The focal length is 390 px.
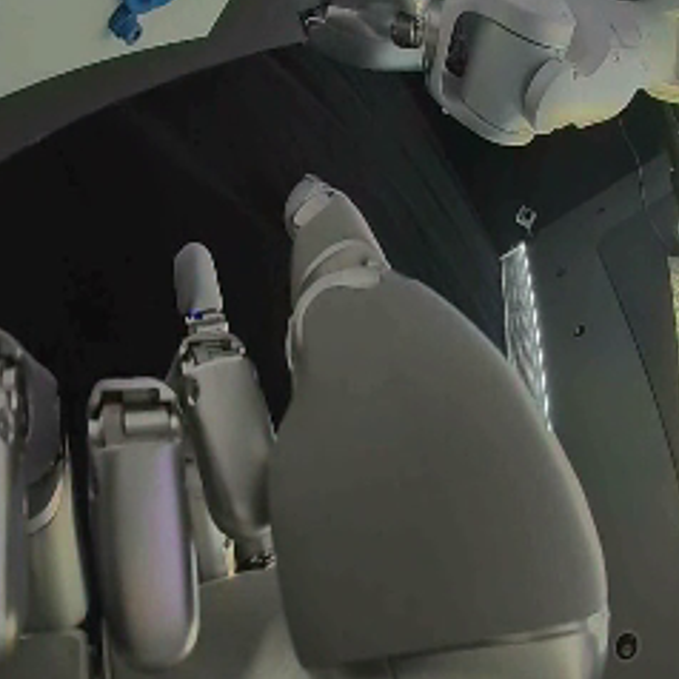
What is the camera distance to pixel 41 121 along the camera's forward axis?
246 millimetres

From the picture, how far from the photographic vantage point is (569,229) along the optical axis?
7.720ft

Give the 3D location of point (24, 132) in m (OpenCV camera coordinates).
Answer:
(-0.261, -0.142, 0.235)

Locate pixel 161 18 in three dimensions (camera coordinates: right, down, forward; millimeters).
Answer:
(-155, -235, 277)

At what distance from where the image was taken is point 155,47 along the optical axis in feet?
1.078

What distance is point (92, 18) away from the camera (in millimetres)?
200

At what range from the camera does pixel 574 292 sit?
2.047 meters

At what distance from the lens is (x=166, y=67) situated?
38.3cm

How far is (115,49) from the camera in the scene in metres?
0.254

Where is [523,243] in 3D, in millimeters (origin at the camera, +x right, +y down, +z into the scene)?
(1330, -545, 2580)

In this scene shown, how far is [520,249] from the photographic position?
2549 millimetres

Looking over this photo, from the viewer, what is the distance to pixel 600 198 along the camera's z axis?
2.301m
